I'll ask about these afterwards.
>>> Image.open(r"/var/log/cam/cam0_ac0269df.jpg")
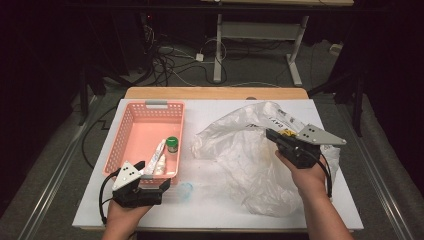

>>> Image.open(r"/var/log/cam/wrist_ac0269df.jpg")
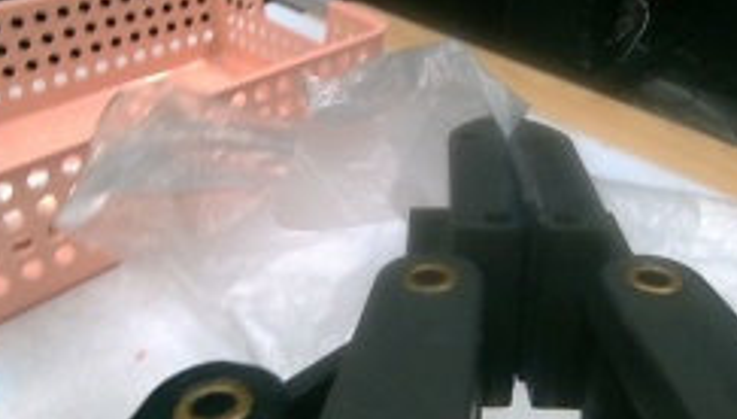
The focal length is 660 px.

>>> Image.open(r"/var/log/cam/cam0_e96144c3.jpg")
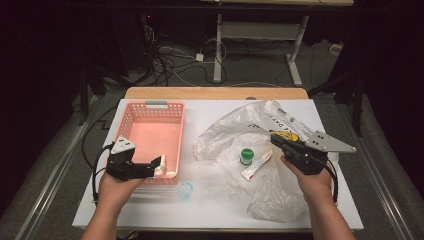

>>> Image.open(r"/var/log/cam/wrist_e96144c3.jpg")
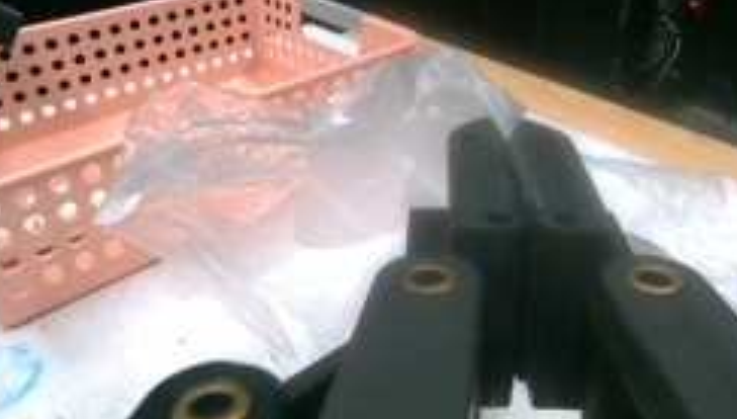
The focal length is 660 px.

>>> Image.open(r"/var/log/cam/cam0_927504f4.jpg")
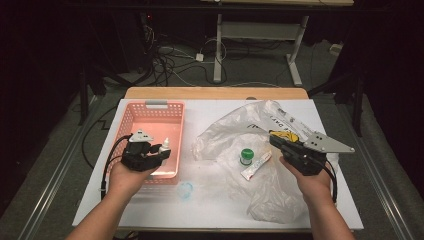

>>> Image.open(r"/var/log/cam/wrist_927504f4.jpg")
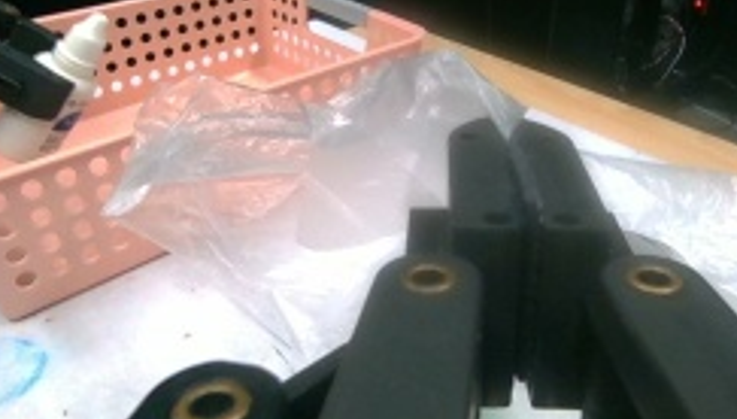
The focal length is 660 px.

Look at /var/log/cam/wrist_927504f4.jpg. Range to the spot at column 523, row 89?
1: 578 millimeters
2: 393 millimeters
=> 1
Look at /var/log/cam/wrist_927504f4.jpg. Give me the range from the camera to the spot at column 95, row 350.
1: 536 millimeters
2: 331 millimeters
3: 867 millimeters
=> 2
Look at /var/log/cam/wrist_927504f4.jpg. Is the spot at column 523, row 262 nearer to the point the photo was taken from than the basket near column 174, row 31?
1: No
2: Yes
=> 2
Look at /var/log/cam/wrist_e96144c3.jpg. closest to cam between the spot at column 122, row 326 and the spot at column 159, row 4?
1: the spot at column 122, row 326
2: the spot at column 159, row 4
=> 1
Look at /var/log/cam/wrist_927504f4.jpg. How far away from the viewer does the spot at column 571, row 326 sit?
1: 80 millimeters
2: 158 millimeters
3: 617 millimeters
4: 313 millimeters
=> 1
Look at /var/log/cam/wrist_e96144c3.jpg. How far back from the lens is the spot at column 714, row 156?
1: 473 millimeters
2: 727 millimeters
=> 1
